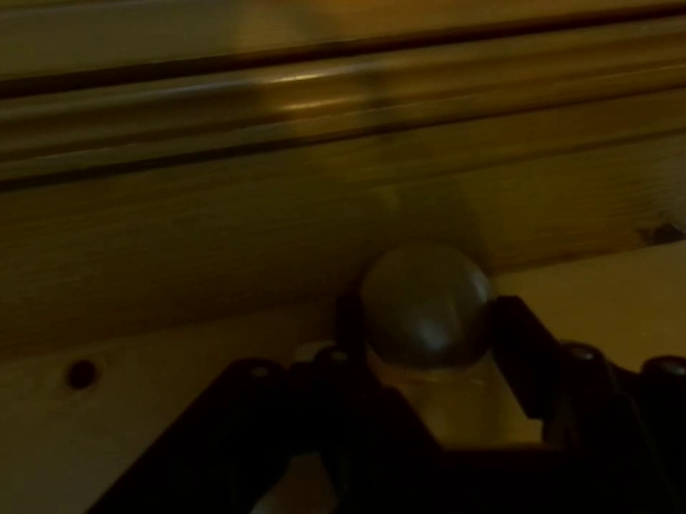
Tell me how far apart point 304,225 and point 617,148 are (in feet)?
0.432

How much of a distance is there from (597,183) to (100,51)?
0.193 metres

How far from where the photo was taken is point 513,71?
0.685 ft

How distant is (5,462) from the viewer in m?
0.151

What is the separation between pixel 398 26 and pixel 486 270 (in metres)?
0.099

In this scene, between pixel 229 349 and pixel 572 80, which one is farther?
pixel 572 80

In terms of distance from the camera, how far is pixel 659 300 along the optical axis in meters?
0.191

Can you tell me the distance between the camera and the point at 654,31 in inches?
8.56

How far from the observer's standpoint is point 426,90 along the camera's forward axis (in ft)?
0.665

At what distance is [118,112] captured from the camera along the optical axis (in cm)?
17.7

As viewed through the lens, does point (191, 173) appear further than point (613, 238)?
No

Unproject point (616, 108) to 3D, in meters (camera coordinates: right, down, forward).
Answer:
(0.112, -0.061, 0.218)

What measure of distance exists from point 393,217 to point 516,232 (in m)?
0.049

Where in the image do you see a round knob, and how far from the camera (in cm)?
[424,285], 16.8 cm

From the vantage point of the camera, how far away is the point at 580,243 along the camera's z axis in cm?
20.8

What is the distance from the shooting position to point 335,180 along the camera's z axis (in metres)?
0.195

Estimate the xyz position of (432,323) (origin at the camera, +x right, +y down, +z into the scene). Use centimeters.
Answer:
(2.8, 2.1, 16.2)

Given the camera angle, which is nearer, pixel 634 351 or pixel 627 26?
pixel 634 351
